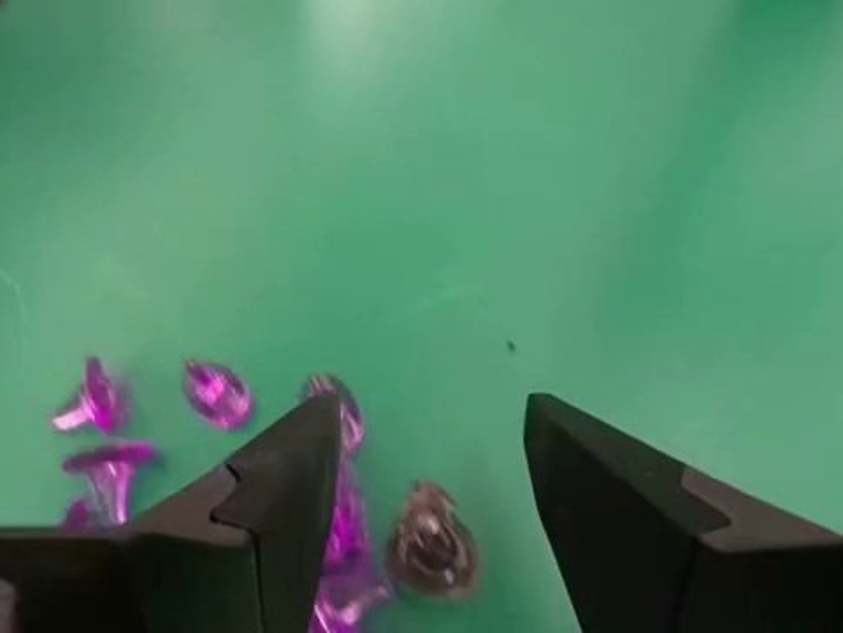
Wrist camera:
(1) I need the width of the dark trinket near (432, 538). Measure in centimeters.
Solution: 2.0
